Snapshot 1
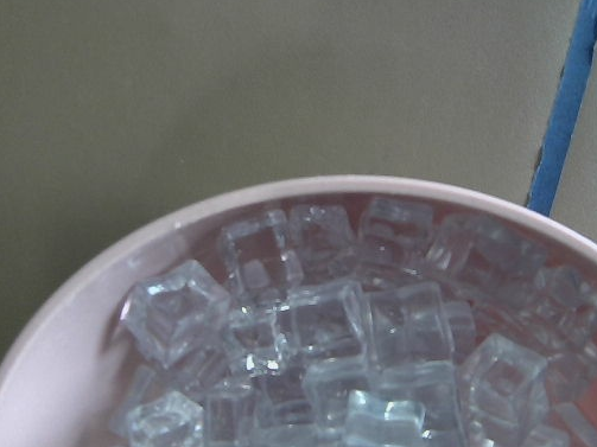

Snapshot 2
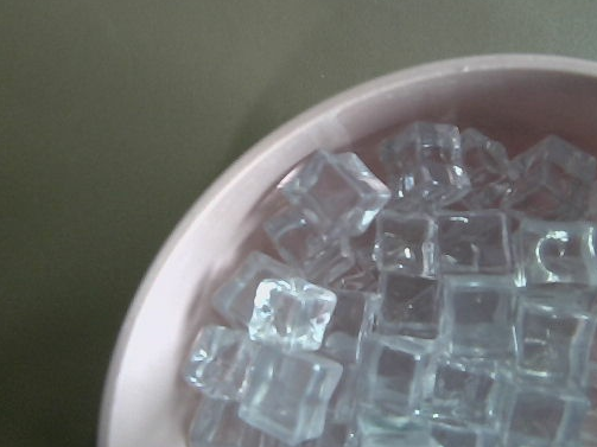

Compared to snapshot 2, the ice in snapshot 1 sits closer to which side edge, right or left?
Left
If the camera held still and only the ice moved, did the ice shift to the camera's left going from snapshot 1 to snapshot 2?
No
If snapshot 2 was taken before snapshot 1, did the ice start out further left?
No
